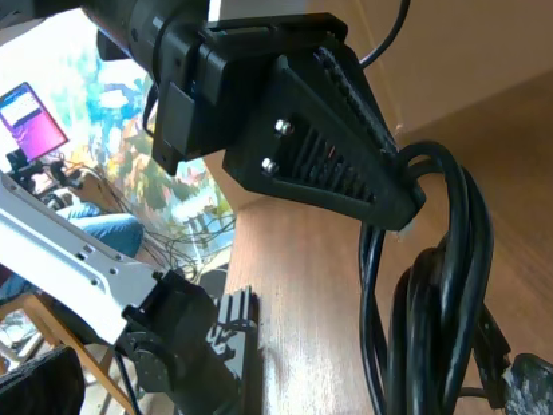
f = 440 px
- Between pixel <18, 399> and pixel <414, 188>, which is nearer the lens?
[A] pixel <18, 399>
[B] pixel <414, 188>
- A
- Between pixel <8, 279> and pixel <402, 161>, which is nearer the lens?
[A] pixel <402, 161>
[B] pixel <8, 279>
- A
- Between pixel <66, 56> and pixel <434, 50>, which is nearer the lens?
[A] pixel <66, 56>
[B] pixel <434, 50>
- B
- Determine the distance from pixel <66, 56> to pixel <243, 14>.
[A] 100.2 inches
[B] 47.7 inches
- A
